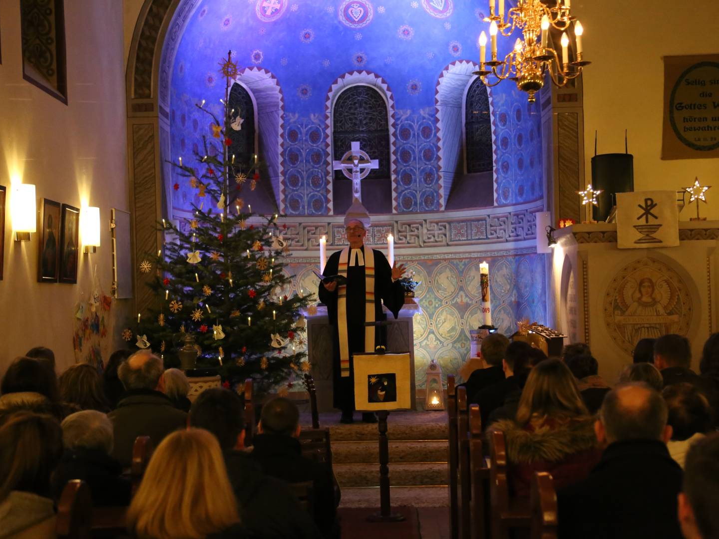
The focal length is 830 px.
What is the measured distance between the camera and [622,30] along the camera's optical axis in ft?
32.4

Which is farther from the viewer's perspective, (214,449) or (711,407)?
(711,407)

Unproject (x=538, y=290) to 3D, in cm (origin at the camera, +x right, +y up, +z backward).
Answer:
(254, -30, -1179)

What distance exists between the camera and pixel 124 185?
1007 centimetres

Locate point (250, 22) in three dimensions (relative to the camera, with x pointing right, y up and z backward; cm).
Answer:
(-168, 380, -1282)

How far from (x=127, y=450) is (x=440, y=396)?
591 centimetres

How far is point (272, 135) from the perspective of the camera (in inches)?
537

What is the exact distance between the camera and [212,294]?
8.95m

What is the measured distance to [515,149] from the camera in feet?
40.2

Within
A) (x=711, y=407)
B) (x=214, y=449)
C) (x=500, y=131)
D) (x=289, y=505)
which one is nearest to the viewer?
(x=214, y=449)

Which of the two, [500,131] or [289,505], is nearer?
[289,505]

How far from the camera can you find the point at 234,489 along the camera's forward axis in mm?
2780

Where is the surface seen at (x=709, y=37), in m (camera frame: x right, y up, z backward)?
(4.16, 2.76, -9.81)

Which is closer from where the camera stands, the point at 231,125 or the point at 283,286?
the point at 231,125

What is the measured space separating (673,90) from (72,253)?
704 cm

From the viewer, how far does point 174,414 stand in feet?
14.8

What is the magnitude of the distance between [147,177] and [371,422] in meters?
4.21

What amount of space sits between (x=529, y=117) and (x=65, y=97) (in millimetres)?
6345

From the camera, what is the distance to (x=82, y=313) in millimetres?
8341

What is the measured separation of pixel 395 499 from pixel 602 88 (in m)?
5.59

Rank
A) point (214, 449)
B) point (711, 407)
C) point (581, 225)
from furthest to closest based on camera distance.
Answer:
point (581, 225), point (711, 407), point (214, 449)

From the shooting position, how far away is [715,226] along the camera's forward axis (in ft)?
26.8

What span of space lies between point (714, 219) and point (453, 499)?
5803 mm
